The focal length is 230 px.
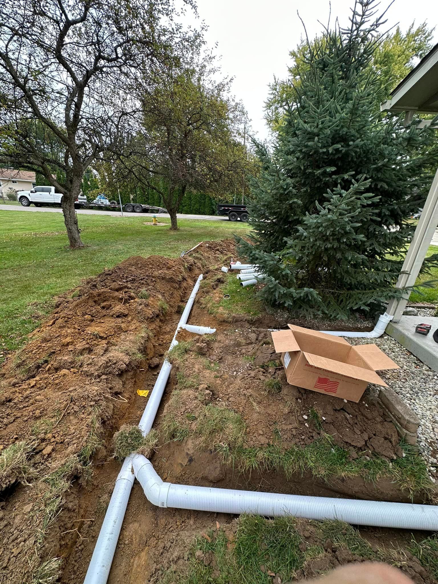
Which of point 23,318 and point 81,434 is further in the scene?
point 23,318

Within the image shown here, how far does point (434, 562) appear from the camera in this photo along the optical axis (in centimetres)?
133

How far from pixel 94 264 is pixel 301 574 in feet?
21.8

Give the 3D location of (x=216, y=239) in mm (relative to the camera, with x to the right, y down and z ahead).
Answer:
(-94, -2278, 9953)

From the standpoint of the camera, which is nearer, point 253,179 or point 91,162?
point 253,179

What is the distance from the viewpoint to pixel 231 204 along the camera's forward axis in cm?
2112

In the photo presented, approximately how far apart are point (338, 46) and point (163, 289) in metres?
4.85

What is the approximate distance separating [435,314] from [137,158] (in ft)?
33.9

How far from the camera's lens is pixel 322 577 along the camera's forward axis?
1165 millimetres

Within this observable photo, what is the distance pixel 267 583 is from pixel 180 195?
1313 centimetres

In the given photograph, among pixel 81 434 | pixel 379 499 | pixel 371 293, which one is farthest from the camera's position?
pixel 371 293

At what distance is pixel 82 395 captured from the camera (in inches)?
91.4

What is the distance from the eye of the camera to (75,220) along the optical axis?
7824 millimetres

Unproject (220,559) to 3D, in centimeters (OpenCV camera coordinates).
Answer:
(1, 160, 137)

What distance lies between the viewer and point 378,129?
295 centimetres

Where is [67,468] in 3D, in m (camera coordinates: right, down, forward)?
(-1.19, 1.38, 1.78)

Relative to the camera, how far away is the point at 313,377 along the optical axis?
2.00 m

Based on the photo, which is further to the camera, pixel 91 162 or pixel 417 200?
pixel 91 162

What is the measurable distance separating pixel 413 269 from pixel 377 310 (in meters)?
0.79

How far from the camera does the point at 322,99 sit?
2.88 meters

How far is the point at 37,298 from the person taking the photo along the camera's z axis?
4.12 m

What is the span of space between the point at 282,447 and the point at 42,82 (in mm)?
9280

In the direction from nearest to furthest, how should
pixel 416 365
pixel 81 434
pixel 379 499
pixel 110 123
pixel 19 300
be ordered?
pixel 379 499
pixel 81 434
pixel 416 365
pixel 19 300
pixel 110 123
